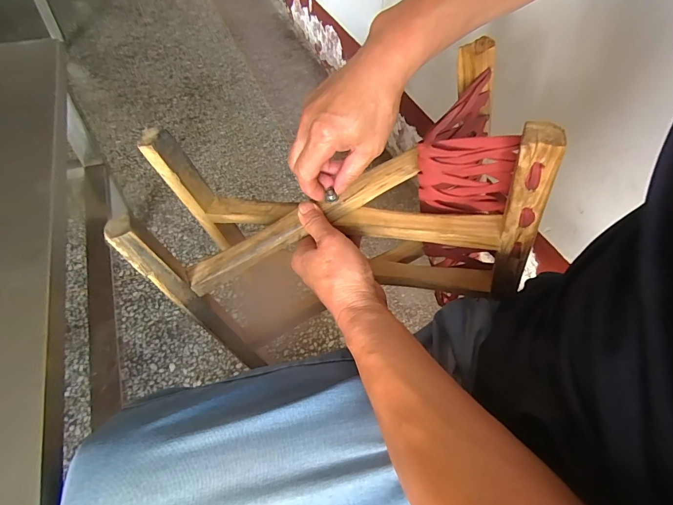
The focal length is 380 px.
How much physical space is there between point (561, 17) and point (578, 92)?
0.404 ft

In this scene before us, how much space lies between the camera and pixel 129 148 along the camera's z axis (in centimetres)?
113.8

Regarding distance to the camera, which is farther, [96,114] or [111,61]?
[111,61]

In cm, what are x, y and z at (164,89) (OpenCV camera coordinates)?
(-62.8, -59.8, 137.8)

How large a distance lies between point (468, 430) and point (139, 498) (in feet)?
0.669

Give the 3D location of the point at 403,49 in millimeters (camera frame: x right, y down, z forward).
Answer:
(54, -163, 302)

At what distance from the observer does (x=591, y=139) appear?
2.127 ft

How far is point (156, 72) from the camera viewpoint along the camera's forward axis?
144.4 centimetres

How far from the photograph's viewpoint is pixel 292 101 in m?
1.358

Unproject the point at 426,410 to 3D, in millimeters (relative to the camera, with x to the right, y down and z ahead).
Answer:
(57, 100, 238)

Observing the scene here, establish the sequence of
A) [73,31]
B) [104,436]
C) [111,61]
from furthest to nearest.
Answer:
[73,31] → [111,61] → [104,436]

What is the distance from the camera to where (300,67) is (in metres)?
1.522

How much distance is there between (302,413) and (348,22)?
54.09 inches

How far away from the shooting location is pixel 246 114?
128.1 cm

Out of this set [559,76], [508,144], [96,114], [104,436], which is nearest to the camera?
[104,436]

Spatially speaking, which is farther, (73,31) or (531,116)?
(73,31)

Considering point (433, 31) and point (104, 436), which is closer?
point (104, 436)

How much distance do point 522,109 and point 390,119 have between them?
1.741 ft

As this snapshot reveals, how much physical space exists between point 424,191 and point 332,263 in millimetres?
120

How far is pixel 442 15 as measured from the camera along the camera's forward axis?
0.963 feet

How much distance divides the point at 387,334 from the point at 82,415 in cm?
67.9

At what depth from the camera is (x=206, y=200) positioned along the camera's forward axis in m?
0.445

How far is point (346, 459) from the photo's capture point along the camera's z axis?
0.878ft
